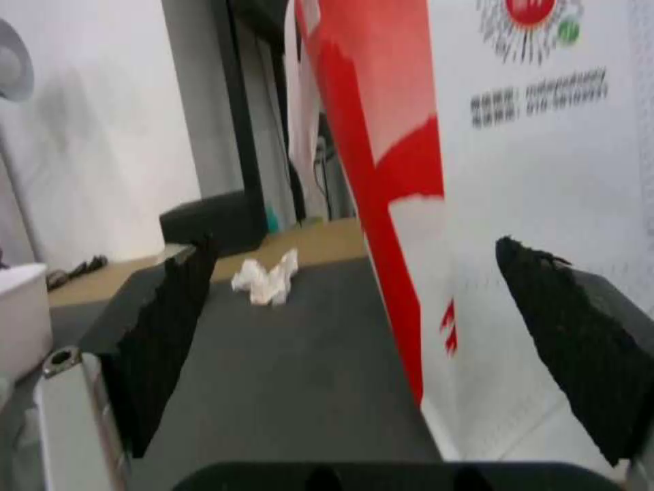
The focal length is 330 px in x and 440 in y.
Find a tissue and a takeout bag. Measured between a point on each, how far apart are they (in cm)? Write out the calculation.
Tissue: at (267, 279), depth ≈ 50.4 cm
Takeout bag: at (490, 171), depth ≈ 15.9 cm
Difference across the image ≈ 18.2 cm
Depth difference = 50.4 − 15.9 = 34.5 cm
Distance = √(difference across the image² + depth difference²) = √(18.2² + 34.5²) = 39.0 cm
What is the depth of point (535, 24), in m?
0.145
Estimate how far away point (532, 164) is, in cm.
15.3
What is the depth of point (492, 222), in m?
0.162
